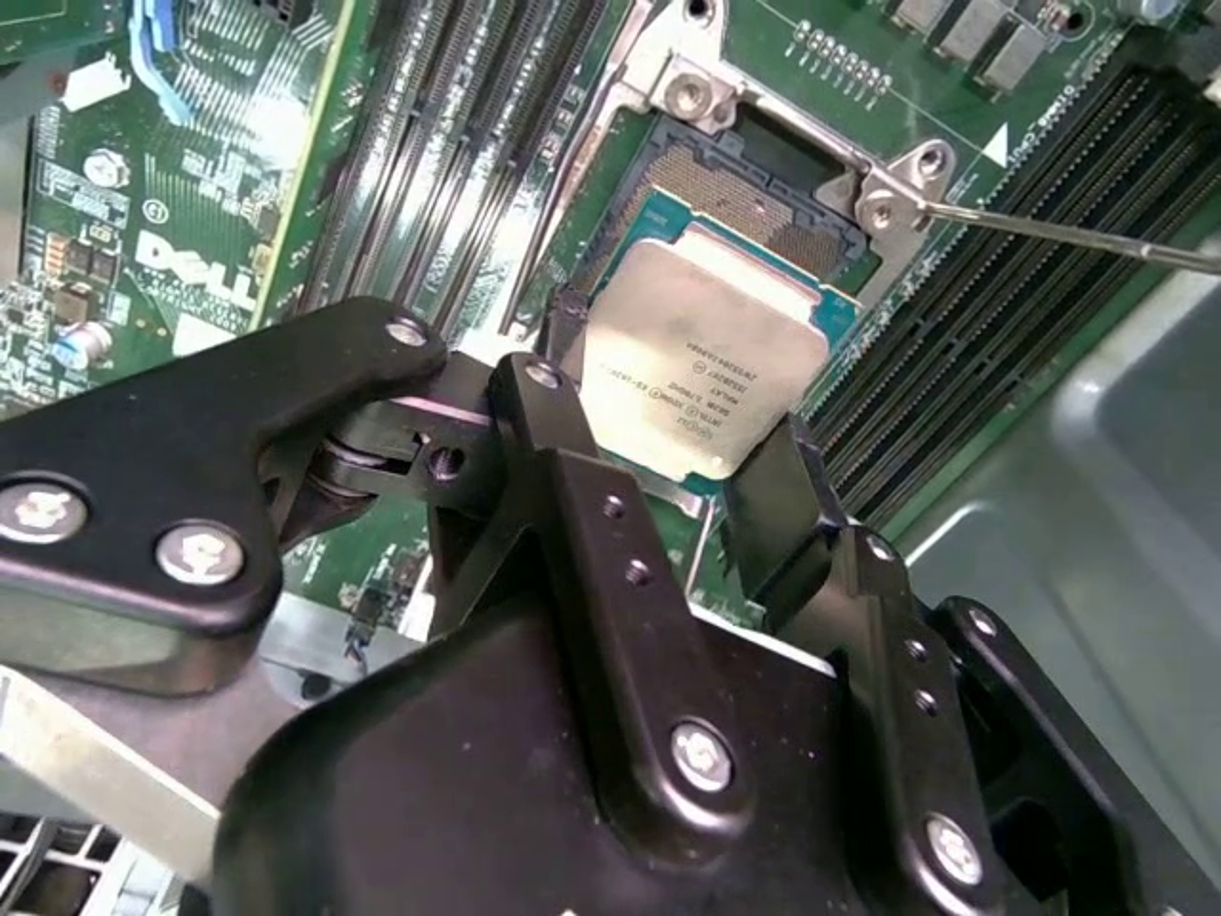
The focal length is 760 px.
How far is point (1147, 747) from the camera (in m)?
0.135
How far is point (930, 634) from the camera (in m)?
0.102
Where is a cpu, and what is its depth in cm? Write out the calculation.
Position in the image: (703, 357)
Edge pixels: (596, 296), (791, 409)
Size in the image = √((791 - 596)² + (409 - 296)²) = 225 px
True size ≈ 4.5 cm
Depth = focal length · true size / size in the image = 760 · 4.5 / 225 = 15.2 cm
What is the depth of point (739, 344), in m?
0.142
